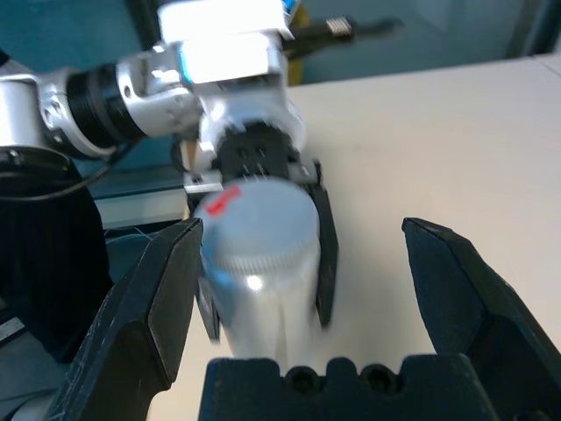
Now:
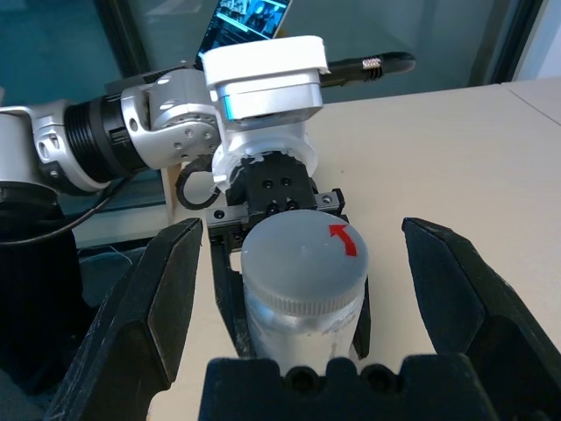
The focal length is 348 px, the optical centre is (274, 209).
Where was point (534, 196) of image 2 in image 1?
[557, 177]
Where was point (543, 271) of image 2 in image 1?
[560, 254]
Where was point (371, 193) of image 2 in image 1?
[383, 173]
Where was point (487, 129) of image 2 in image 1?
[513, 108]
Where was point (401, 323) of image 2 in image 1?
[404, 301]
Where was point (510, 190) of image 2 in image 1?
[532, 171]
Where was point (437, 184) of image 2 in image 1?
[453, 164]
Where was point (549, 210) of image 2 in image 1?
out of view
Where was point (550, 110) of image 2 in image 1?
out of view
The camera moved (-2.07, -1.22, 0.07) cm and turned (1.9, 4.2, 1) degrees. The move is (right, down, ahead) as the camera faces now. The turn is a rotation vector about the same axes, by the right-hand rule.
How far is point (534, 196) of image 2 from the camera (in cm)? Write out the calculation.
Same point in image 1: (557, 177)
Lens distortion: small
With the camera's turn undone = (557, 177) rotated by (-1.9, -4.2, -1) degrees = (516, 186)
Parallax in x = 516 - 534 = -18 px
Pixels from centre = 516 - 274 = 242 px
Depth = (focal length × move right - pixels from centre × move ahead) / parallax = (348 × (-2.07) - 242 × 0.07) / (-18) = (-720.36 - 16.94) / (-18) = -737.3 / (-18) = 41.0 cm
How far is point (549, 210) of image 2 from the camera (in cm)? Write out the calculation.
Same point in image 1: out of view, so can't triangulate
Depth by eye ≈ 39.0 cm
